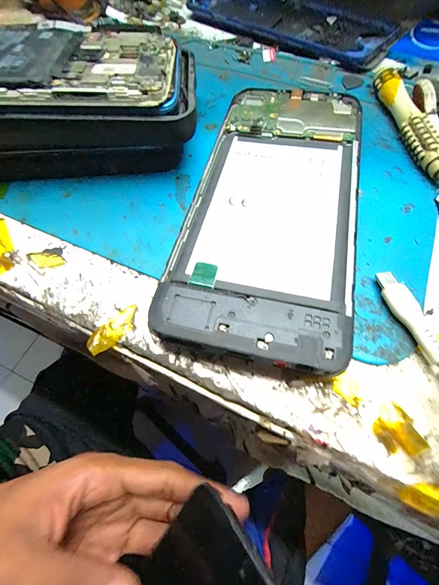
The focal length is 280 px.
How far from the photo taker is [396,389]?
10.2 centimetres

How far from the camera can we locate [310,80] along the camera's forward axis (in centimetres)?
18.6

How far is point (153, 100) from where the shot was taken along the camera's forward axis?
117 millimetres

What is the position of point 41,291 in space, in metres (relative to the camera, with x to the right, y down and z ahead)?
(-0.078, -0.001, 0.122)

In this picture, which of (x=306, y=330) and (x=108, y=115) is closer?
(x=306, y=330)

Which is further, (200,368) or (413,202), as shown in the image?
(413,202)

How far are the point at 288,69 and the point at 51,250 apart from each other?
19.7 centimetres

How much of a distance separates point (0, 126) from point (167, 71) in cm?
7.8

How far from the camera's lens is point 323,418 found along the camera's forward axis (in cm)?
9.6

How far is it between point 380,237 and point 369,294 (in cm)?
3.1

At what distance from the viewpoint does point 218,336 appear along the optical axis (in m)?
0.093

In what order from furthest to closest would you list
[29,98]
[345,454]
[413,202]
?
[413,202]
[29,98]
[345,454]

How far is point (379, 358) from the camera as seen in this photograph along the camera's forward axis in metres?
0.105

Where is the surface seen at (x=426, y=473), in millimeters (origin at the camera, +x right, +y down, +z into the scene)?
(66, 58, 88)

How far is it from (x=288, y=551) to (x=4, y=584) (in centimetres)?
35.1

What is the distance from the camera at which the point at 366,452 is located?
92 millimetres

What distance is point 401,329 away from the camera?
109 millimetres

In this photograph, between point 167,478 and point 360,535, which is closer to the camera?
point 167,478

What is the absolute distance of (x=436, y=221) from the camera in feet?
0.441

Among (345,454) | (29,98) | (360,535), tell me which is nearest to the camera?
(345,454)

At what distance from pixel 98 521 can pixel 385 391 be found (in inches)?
6.20

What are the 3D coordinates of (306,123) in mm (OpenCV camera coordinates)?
(45, -87, 143)

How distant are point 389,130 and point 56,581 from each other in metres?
0.265
